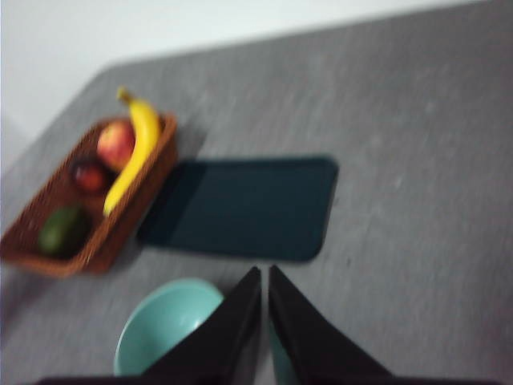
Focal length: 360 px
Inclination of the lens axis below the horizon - 46 deg
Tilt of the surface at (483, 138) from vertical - 90 deg
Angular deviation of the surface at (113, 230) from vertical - 27 deg
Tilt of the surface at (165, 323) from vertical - 29 deg
